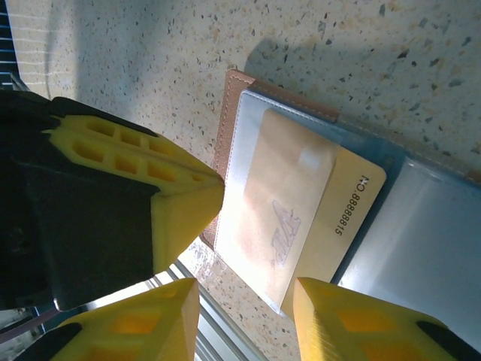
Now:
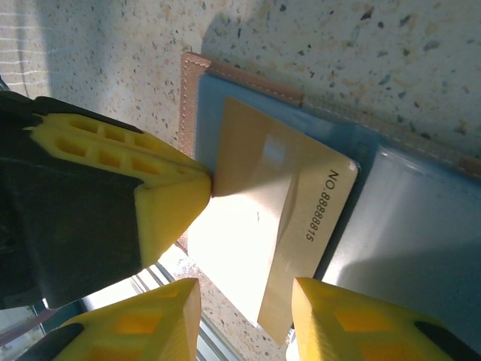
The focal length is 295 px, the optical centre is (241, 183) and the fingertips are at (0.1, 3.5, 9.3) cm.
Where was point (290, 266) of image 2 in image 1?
[318, 257]
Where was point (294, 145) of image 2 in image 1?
[329, 154]
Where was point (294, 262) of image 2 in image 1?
[323, 253]
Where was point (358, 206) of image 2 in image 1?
[384, 206]
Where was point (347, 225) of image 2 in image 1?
[373, 222]
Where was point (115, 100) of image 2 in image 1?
[149, 106]
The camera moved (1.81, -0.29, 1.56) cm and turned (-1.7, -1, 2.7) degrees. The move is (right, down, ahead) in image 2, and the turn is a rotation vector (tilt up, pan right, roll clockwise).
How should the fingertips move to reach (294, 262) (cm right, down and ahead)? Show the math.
Match in image 1: (323, 253)
Lens distortion: small
Corrected for the turn = (323, 253) rotated by (1.7, 1, -2.7) degrees = (331, 240)
Parallax in x = 331 - 294 = 37 px
Pixels from centre = 331 - 241 = 90 px
Depth = (focal length * move right - pixels from centre * move ahead) / parallax = (295 * 1.81 - 90 * 1.56) / 37 = (533.95 - 140.4) / 37 = 393.55 / 37 = 10.6 cm
Right of the camera = (x - centre x) * depth / focal length = (294 - 241) * 10.6 / 295 = 1.9 cm
Down from the camera = (y - centre y) * depth / focal length = (262 - 183) * 10.6 / 295 = 2.8 cm
Offset = (right, down, depth) - fingertips = (1.9, 2.8, 10.6) - (0.1, 3.5, 9.3) = (1.8, -0.7, 1.3) cm
Between the fingers? maybe
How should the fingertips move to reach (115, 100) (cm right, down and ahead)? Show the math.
Match in image 1: (149, 106)
Lens distortion: small
Corrected for the turn = (149, 106) rotated by (1.7, 1, -2.7) degrees = (150, 101)
Parallax in x = 150 - 115 = 35 px
Pixels from centre = 150 - 241 = -91 px
Depth = (focal length * move right - pixels from centre * move ahead) / parallax = (295 * 1.81 - (-91) * 1.56) / 35 = (533.95 - (-141.96)) / 35 = 675.91 / 35 = 19.3 cm
Right of the camera = (x - centre x) * depth / focal length = (115 - 241) * 19.3 / 295 = -8.2 cm
Down from the camera = (y - centre y) * depth / focal length = (100 - 183) * 19.3 / 295 = -5.4 cm
Offset = (right, down, depth) - fingertips = (-8.2, -5.4, 19.3) - (0.1, 3.5, 9.3) = (-8.3, -8.9, 10.0) cm
Between the fingers? no
